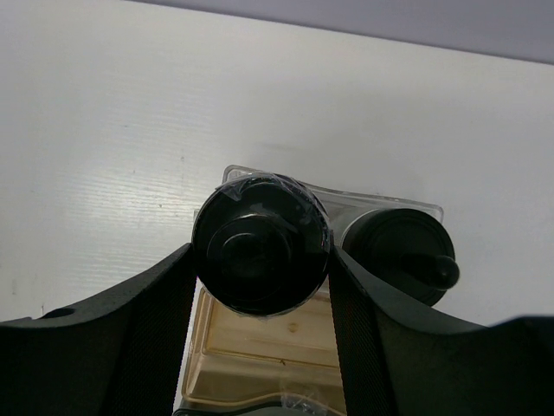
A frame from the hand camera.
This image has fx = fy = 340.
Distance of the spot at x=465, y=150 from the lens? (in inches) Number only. 12.0
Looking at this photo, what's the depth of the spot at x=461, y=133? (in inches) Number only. 11.9
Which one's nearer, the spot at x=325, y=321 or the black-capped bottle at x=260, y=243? black-capped bottle at x=260, y=243
